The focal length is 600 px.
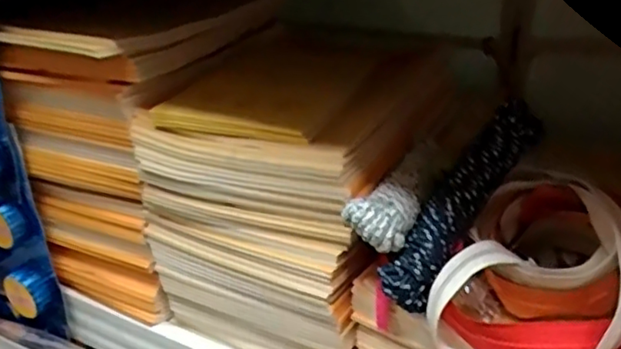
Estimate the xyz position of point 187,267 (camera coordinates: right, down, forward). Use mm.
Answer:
(-106, 81, 522)

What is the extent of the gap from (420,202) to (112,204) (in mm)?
283

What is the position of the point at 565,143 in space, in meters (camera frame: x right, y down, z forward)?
(0.341, -0.042, 0.809)

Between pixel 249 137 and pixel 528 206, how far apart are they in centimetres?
19.7

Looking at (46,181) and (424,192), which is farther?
(46,181)

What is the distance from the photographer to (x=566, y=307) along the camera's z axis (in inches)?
14.49

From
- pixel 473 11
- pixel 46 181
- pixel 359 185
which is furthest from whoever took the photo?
pixel 473 11

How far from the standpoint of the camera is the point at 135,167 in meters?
0.502

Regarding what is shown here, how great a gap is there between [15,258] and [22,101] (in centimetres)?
20.5

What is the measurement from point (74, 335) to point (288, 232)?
31.9cm

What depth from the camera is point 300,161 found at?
1.351 ft

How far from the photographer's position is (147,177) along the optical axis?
0.488m

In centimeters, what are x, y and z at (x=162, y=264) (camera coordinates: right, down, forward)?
(-13.0, 7.9, 53.2)

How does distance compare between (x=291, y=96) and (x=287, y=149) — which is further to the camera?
(x=291, y=96)

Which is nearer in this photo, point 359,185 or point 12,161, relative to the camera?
point 359,185

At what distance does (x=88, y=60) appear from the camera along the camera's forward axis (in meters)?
0.447

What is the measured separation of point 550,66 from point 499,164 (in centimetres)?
43.4

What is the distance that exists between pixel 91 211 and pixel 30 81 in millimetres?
127

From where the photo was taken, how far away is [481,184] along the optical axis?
402 millimetres

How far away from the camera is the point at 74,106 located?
49.6cm

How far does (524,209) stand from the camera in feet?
1.330

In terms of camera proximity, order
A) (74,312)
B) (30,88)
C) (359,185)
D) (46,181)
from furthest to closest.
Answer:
(74,312)
(46,181)
(30,88)
(359,185)

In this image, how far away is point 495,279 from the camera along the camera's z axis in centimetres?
38.4
